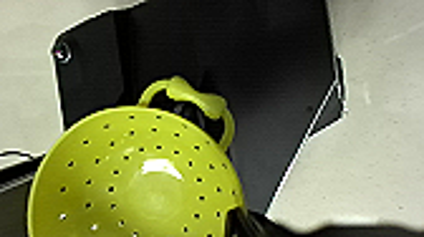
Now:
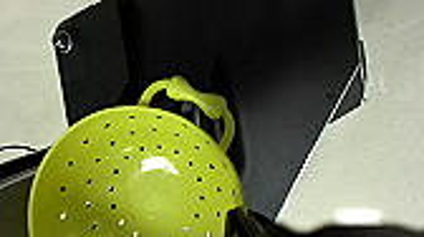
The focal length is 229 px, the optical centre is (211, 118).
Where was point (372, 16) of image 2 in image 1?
[357, 32]
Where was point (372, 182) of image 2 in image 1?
[359, 191]
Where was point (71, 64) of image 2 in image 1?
[70, 73]
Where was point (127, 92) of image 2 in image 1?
[122, 101]
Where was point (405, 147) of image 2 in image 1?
[390, 157]
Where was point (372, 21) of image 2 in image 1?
[357, 36]
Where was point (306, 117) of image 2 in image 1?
[288, 128]
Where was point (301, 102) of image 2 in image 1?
[283, 114]
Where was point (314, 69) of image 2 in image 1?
[295, 83]
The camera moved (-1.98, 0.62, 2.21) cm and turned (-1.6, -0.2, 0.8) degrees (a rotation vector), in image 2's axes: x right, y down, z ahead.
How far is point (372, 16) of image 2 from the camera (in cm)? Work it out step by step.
Same point in image 1: (357, 32)
Lens distortion: small
Without the rotation = (357, 32) rotated by (1.6, 0.2, -0.8) degrees = (358, 22)
Shift in x = 358 - 372 = -14 px
Pixels from centre = 358 - 211 = 147 px
Depth = (focal length * move right - pixels from centre * move ahead) / shift = (229 * (-1.98) - 147 * 2.21) / (-14) = (-453.42 - 324.87) / (-14) = -778.29 / (-14) = 55.6 cm
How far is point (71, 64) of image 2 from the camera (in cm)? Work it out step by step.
Same point in image 1: (70, 73)
Lens distortion: small
Without the rotation = (70, 73) rotated by (1.6, 0.2, -0.8) degrees = (70, 68)
Shift in y = 68 - 64 = 4 px, too small to triangulate
Depth: about 55.8 cm
